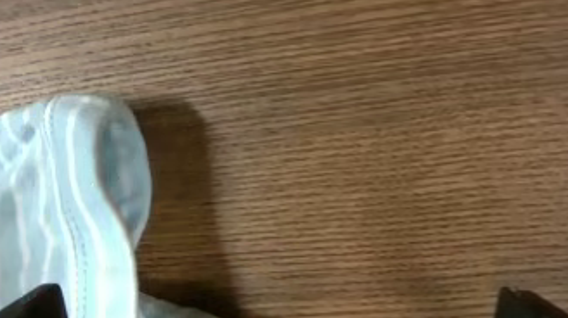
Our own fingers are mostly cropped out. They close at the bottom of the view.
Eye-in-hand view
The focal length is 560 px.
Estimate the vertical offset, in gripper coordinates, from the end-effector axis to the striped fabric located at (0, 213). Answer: down by 1.4 inches
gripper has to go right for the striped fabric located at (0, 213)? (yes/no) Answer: no
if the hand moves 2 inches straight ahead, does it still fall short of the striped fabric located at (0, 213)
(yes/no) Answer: yes
